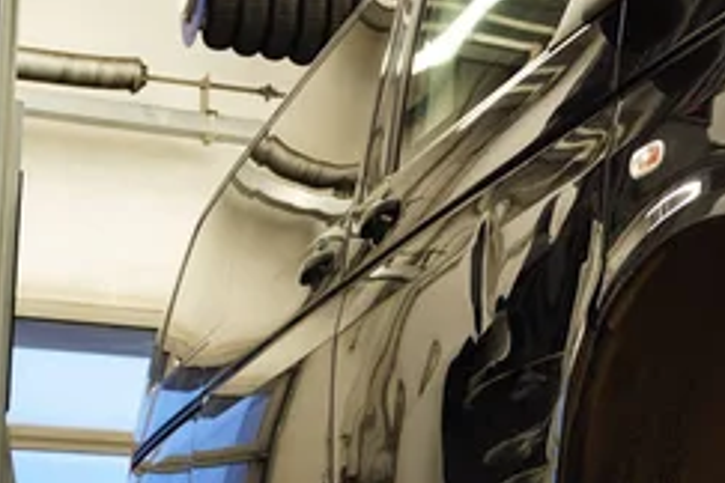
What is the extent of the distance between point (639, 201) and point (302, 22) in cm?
402

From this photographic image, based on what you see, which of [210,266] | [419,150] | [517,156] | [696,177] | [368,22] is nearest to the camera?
[696,177]

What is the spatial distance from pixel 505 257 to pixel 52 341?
465 cm

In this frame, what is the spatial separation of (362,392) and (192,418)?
1.00 metres

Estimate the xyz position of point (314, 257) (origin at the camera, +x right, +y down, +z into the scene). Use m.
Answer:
(-0.08, 0.03, 2.83)

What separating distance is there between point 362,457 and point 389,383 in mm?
120

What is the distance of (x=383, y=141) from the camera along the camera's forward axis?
9.05 ft

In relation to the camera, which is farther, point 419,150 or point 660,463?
point 419,150

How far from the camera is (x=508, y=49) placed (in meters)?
2.32

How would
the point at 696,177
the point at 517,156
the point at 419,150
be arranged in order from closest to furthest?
the point at 696,177, the point at 517,156, the point at 419,150

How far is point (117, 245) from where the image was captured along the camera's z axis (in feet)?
21.7

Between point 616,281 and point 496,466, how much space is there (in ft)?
1.10

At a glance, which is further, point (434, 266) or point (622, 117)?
point (434, 266)

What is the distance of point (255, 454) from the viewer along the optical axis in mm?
2863

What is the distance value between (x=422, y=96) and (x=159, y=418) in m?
1.32

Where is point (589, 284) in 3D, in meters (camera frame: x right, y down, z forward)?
(0.24, 0.05, 1.80)

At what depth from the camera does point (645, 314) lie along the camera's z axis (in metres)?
1.76

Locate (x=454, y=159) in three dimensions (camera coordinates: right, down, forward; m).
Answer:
(0.13, -0.11, 2.35)

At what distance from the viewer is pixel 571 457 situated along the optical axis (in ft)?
5.89

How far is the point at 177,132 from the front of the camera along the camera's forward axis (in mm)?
6634

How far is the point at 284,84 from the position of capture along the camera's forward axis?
23.2ft

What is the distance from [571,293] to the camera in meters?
1.84

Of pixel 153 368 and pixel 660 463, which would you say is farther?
pixel 153 368
